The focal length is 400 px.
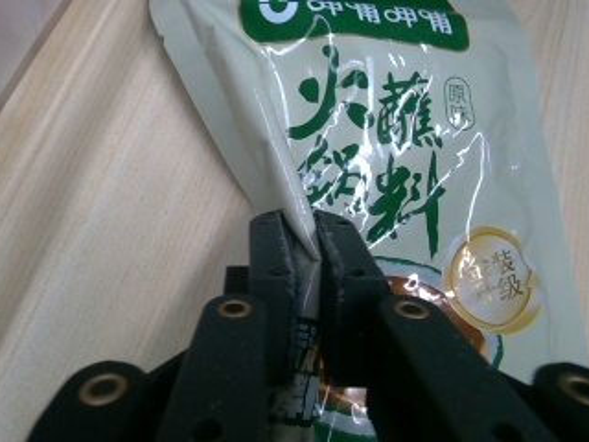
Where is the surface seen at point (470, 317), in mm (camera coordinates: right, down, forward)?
(47, 26, 111)

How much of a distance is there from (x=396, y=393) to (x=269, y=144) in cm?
5.8

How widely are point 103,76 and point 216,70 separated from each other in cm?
4.8

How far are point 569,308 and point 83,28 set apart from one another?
0.179 metres

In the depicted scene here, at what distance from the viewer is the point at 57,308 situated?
3.91 inches

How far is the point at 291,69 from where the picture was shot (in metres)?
0.100

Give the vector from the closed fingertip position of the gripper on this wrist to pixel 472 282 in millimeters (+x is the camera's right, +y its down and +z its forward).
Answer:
(51, 11, 7)

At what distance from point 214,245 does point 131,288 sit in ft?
0.083

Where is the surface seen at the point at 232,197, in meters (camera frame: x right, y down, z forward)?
(-0.019, -0.007, 0.119)

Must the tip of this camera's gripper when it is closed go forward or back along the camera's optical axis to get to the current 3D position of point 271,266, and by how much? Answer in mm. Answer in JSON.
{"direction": "back", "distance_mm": 37}

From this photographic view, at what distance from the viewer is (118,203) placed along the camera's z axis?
111 mm

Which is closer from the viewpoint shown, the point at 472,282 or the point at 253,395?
the point at 253,395

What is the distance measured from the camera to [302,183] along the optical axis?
9.7 cm

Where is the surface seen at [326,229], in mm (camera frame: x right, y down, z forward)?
(7, 2, 90)

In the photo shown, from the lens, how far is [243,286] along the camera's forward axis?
82 millimetres

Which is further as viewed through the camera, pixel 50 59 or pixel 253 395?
pixel 50 59

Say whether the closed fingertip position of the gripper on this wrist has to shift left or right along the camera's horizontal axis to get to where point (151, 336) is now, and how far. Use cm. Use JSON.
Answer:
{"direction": "left", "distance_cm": 3.8}

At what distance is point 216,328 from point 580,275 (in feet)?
0.416

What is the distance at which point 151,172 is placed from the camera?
0.380 ft

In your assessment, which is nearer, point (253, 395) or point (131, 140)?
point (253, 395)

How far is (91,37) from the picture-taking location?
4.93 inches

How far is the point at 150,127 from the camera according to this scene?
12.0 centimetres

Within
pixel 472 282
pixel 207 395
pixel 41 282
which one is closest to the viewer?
pixel 207 395

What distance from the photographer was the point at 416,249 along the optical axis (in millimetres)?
106

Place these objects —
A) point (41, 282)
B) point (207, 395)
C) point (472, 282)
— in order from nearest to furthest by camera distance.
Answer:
point (207, 395), point (41, 282), point (472, 282)

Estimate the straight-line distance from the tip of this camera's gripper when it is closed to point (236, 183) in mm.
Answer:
27

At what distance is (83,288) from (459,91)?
0.414 feet
